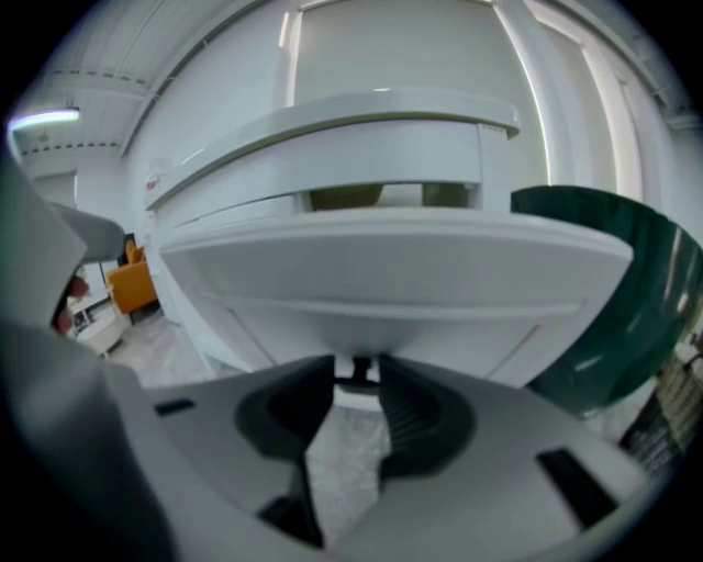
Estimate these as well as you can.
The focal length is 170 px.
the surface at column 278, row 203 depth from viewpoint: 0.250 metres
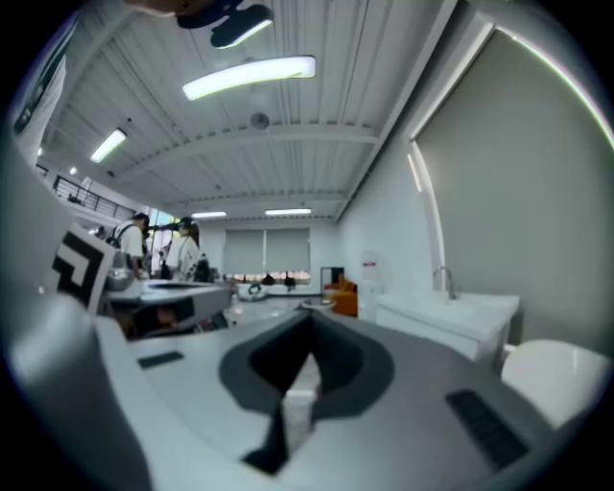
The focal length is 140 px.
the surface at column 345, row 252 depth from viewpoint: 4.135 metres
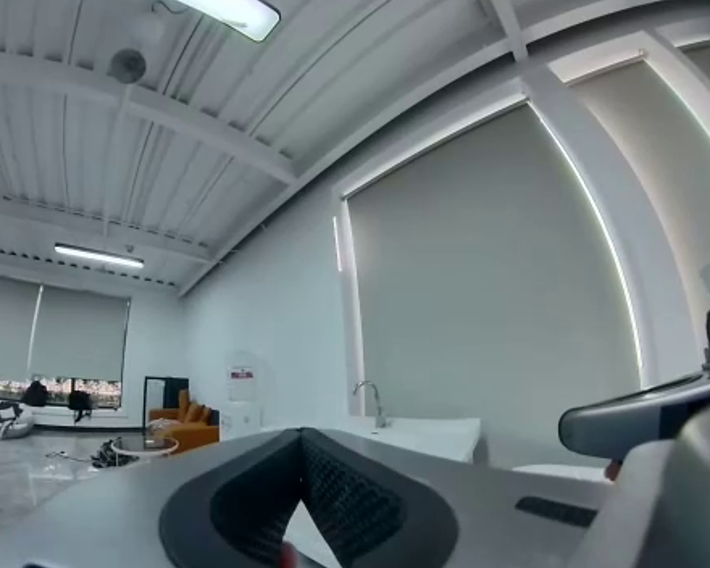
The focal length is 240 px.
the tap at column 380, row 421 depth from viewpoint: 1.200 metres
